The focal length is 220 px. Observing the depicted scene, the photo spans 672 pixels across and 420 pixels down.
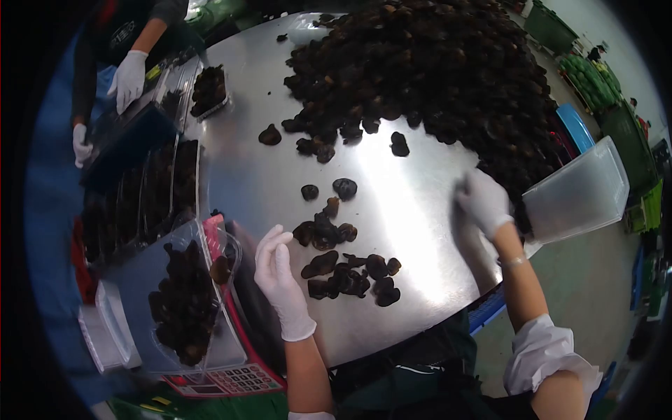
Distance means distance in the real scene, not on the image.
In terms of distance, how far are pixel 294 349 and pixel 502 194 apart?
40.6 cm

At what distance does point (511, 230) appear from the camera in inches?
10.56

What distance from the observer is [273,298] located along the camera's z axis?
256 millimetres

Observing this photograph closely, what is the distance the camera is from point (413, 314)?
32.4 cm

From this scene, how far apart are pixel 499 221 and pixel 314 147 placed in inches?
13.33

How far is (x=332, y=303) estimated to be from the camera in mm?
333

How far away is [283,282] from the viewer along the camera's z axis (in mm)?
255

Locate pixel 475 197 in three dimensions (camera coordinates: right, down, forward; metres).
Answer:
(0.203, -0.025, 0.310)

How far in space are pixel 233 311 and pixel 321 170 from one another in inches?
11.09

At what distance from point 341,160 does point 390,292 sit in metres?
0.246

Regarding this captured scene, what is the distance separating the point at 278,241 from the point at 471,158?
408 mm

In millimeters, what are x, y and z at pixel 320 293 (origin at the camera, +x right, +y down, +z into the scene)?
(-50, 128, 324)

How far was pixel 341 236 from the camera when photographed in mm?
341

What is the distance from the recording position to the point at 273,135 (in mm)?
389

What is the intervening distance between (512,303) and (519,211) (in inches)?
8.22

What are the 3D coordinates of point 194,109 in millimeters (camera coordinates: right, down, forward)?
(-428, -283, 414)

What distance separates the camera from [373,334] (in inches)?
12.38

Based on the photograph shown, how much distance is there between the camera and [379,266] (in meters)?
0.329
